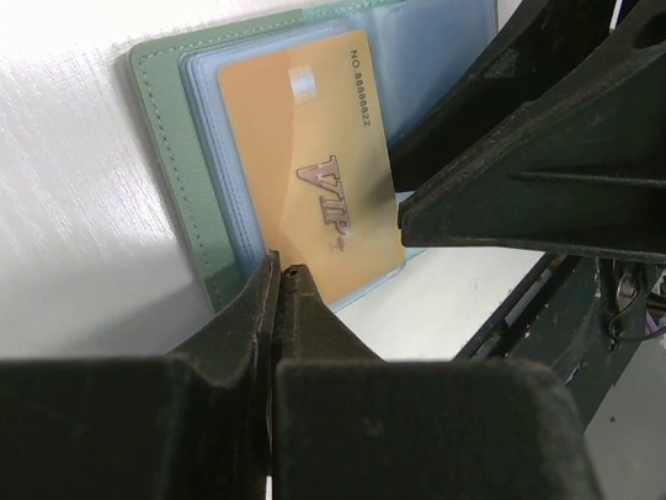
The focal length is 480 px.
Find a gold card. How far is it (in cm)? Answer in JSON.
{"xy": [303, 101], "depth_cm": 14.9}
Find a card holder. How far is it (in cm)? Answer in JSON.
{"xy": [426, 31], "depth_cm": 17.7}
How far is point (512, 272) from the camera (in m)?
0.26
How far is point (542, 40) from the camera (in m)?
0.16
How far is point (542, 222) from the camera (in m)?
0.14
